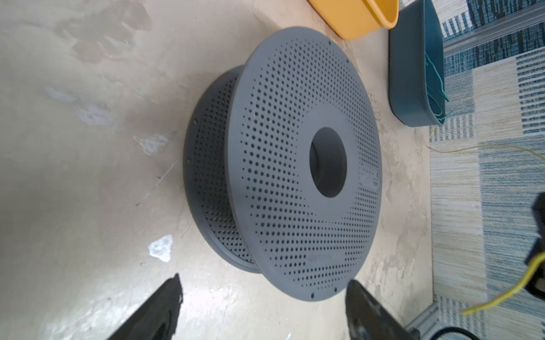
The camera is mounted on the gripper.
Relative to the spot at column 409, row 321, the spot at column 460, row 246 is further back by 0.148 m.
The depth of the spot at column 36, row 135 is 0.110 m.
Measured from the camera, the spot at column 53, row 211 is 0.113 m away.
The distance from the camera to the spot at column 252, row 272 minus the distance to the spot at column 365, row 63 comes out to -0.198 m.
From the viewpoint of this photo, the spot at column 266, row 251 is 0.128 m away.
